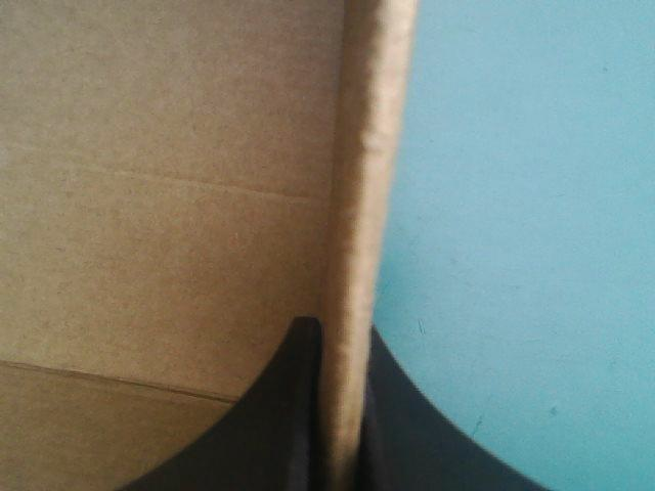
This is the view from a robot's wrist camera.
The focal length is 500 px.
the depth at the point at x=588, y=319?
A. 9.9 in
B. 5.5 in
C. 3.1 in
A
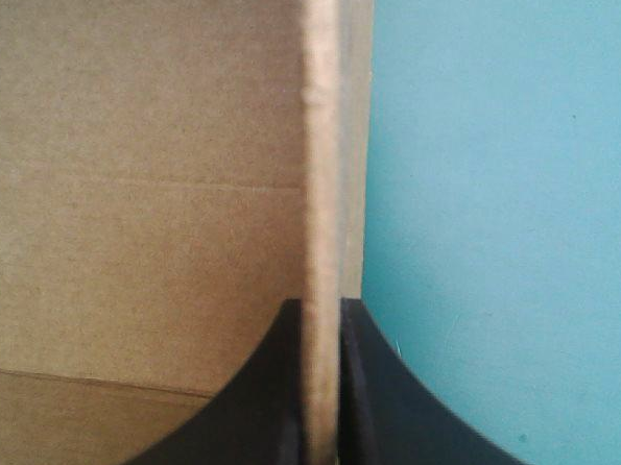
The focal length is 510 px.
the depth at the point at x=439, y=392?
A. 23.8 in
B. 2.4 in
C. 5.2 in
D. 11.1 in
D
